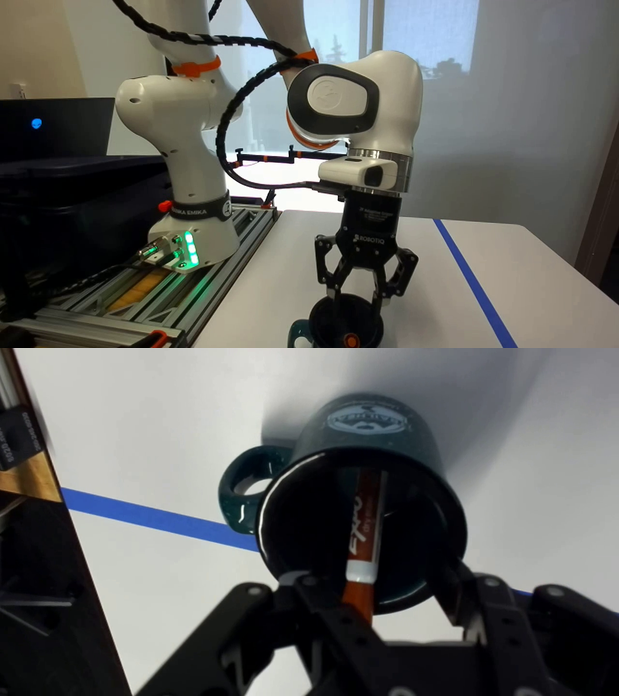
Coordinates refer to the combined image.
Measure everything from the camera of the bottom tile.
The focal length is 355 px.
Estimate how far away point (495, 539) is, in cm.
26.8
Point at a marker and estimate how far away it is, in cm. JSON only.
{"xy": [365, 528], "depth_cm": 18.6}
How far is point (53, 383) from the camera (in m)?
0.247
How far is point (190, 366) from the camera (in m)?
0.225
